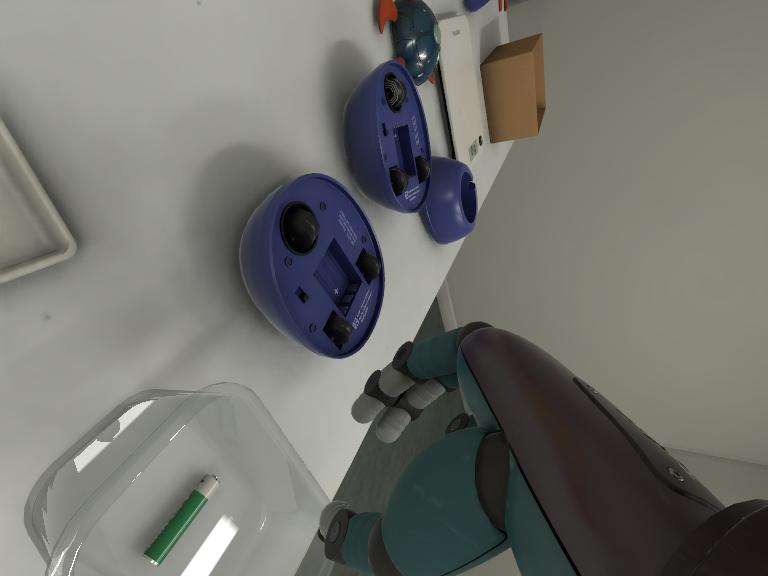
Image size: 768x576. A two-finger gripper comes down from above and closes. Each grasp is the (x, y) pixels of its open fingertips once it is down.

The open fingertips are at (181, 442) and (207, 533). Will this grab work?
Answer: Yes

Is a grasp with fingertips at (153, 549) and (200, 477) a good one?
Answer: No

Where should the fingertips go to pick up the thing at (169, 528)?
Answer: [[148, 494], [196, 529]]

